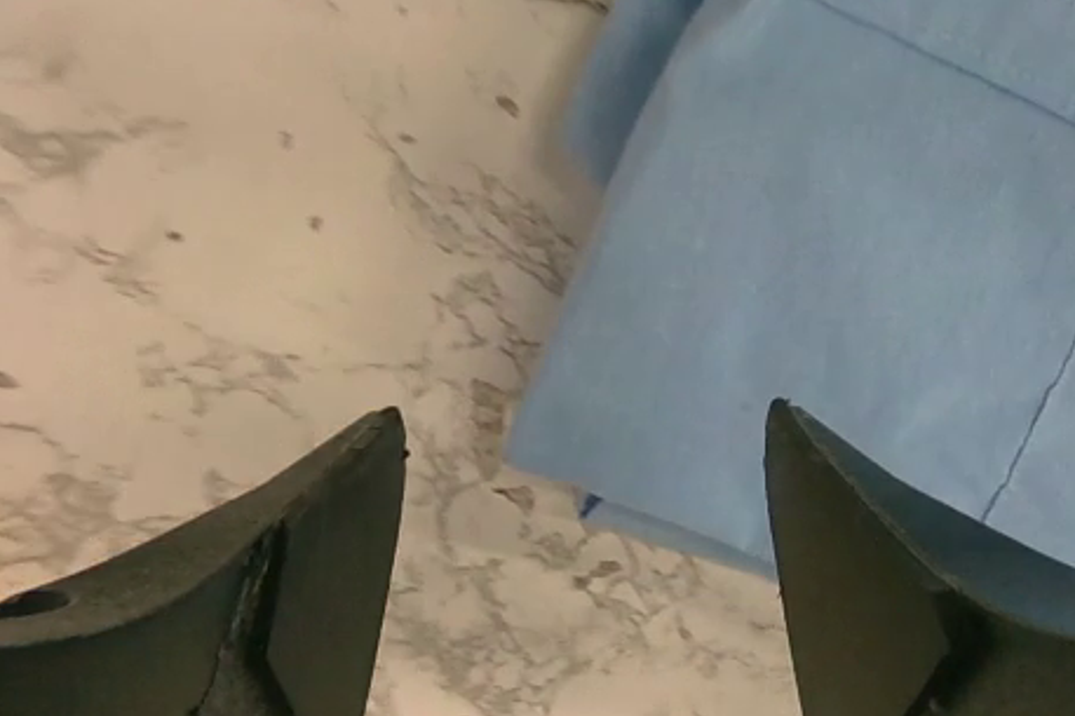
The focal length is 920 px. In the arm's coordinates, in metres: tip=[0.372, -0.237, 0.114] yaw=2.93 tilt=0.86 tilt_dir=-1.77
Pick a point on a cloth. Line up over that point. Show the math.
Cloth: at (970, 181)
Where the gripper would land: (588, 389)
Error right in the image: about 0.087 m
Error up in the image: about 0.047 m
Image right, in the arm's axes = (cos(yaw), sin(yaw)) = (cos(2.93), sin(2.93)) = (-0.978, 0.210)
Image up, in the arm's axes = (-sin(yaw), cos(yaw)) = (-0.210, -0.978)
Move = error right * image right + error up * image up = 0.087 * (-0.978, 0.210) + 0.047 * (-0.210, -0.978) = (-0.095, -0.028) m
Target = tip + move = (0.372, -0.237) + (-0.095, -0.028) = (0.277, -0.265) m
Distance to move = sqrt((-0.095)^2 + (-0.028)^2) = 0.099 m
Lined up to begin with (within 0.02 m)? 0.099 >= 0.02, so no
